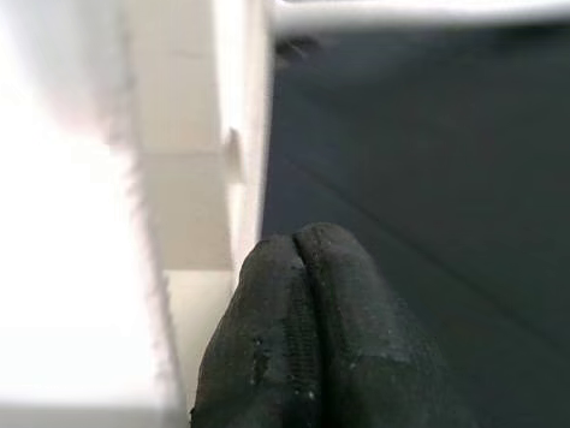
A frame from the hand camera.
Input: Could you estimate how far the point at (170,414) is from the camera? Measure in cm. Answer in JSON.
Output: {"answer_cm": 6.5}
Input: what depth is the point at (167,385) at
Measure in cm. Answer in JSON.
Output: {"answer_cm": 6.5}
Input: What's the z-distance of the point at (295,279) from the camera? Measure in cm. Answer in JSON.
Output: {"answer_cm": 7.4}
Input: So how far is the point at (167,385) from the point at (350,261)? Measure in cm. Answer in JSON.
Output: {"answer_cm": 3.2}
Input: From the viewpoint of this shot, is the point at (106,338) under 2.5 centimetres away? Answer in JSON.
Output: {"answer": false}
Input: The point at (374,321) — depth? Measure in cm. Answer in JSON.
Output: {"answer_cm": 6.5}
